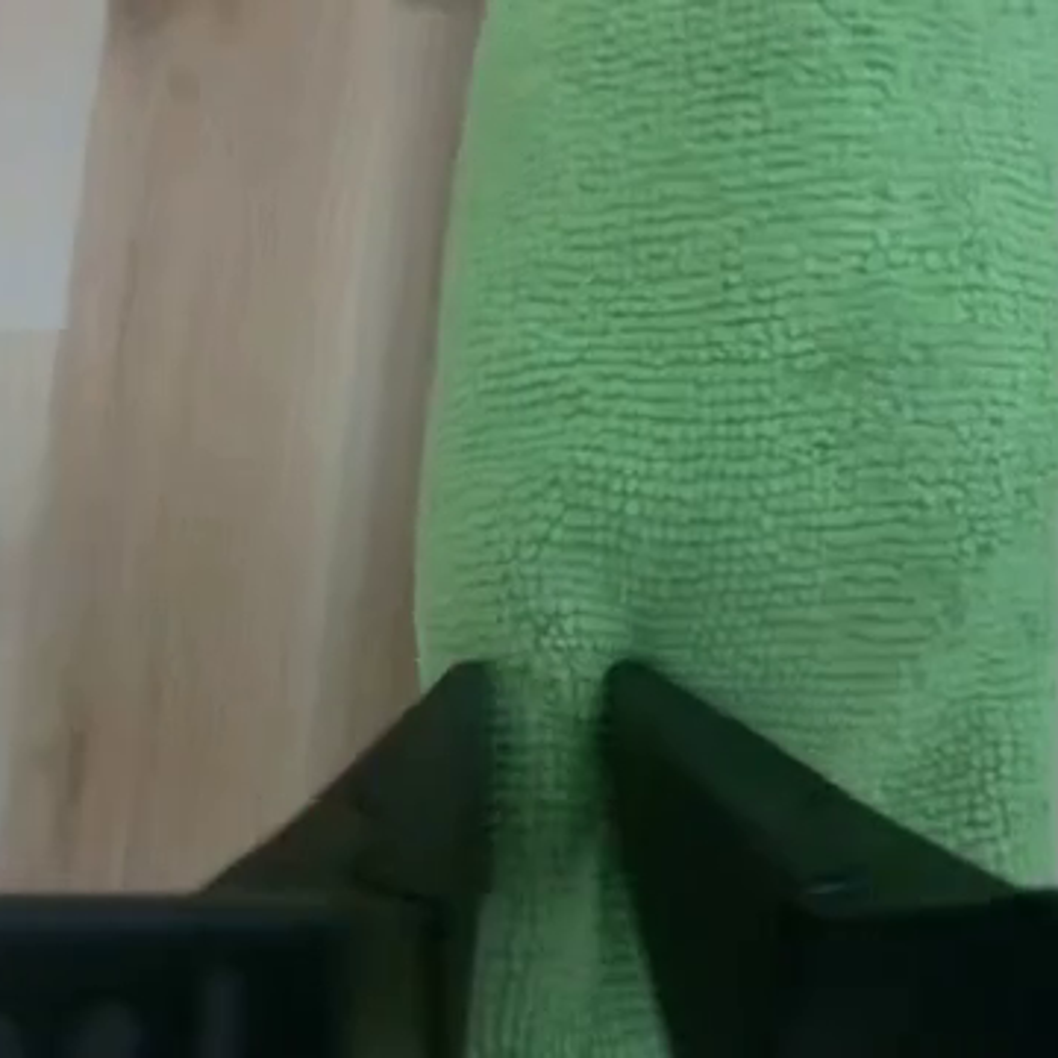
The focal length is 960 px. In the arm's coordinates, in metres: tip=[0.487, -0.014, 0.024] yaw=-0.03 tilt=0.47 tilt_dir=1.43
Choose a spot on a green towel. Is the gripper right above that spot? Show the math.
Green towel: at (753, 415)
Going straight down, the gripper lands at: (545, 696)
Gap right in the picture ≈ 0.024 m
Gap up in the picture ≈ 0.032 m
Picture right, in the arm's axes = (cos(yaw), sin(yaw)) = (cos(-0.03), sin(-0.03)) = (1.000, -0.030)
Picture up, in the arm's axes = (-sin(yaw), cos(yaw)) = (0.030, 1.000)
Move = gap right · picture right + gap up · picture up = 0.024 · (1.000, -0.030) + 0.032 · (0.030, 1.000) = (0.025, 0.031) m
Target = tip + move = (0.487, -0.014) + (0.025, 0.031) = (0.512, 0.017) m
Length of the move = √(0.025² + 0.031²) = 0.040 m
Lined up (within 0.02 m)? 0.040 ≥ 0.02, so no
